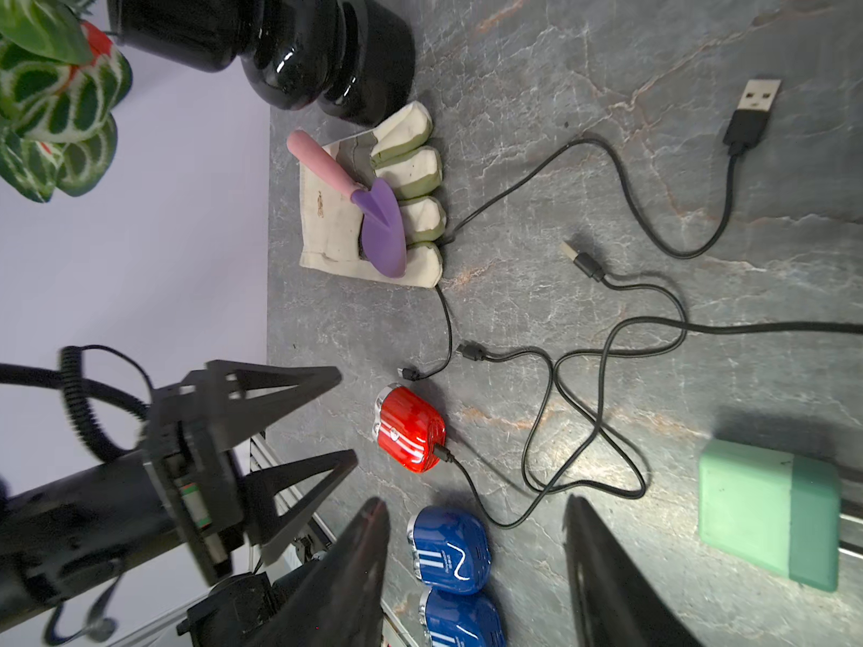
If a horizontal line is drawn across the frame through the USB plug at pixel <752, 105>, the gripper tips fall below it.
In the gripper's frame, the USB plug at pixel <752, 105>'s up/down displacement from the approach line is 9.4 centimeters up.
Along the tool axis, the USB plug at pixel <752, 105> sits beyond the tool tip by 12.3 centimeters.
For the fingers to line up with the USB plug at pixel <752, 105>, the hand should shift 12.4 centimeters to the right.
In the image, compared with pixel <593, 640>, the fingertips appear higher.
